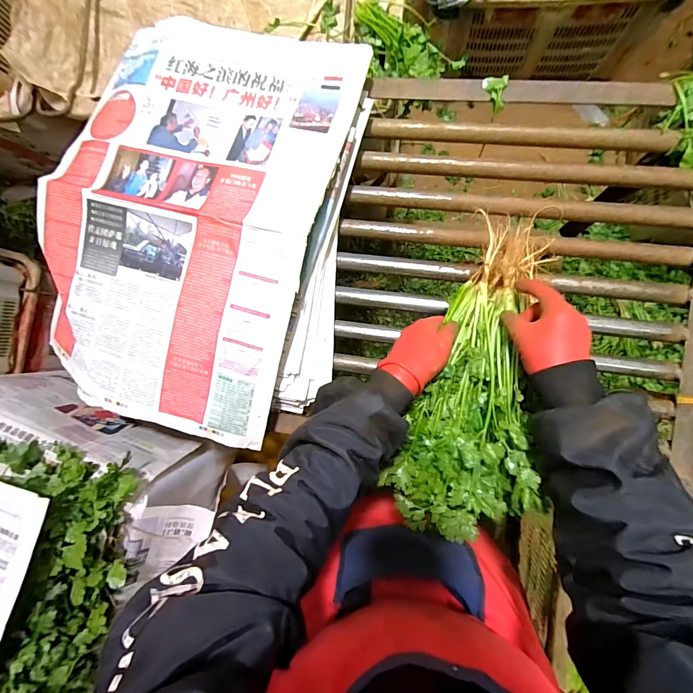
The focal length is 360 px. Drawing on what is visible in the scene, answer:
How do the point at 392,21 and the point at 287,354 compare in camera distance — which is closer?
the point at 287,354

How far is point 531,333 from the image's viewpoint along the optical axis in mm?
367

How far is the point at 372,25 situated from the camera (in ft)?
1.934

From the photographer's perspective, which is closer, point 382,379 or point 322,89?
point 382,379

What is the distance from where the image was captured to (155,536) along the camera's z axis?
0.513 metres

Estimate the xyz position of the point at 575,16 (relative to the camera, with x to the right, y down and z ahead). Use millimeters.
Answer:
(596, -860, 936)

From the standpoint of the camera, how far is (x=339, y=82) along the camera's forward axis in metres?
0.456

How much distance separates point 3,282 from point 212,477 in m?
1.005

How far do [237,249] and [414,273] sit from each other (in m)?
0.232

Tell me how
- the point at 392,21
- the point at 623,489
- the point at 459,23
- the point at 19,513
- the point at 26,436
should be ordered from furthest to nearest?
the point at 459,23 → the point at 392,21 → the point at 26,436 → the point at 19,513 → the point at 623,489

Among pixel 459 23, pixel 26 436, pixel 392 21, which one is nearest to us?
pixel 26 436

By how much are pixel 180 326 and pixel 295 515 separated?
0.273 meters

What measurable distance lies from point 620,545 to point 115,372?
573 millimetres

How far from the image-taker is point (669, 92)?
43.2cm

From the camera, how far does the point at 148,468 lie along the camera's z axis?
0.524m

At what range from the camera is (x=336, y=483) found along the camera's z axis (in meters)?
0.329

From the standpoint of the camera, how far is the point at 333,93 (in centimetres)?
45.5

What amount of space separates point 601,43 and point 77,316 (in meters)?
1.468

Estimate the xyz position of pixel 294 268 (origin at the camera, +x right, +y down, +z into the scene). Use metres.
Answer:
(-0.060, -0.091, 0.417)

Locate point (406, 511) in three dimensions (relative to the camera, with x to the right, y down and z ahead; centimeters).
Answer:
(7.0, 19.4, 42.5)

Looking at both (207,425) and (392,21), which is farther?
(392,21)

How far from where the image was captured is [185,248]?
1.474 ft

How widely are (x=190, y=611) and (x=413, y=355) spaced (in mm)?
280
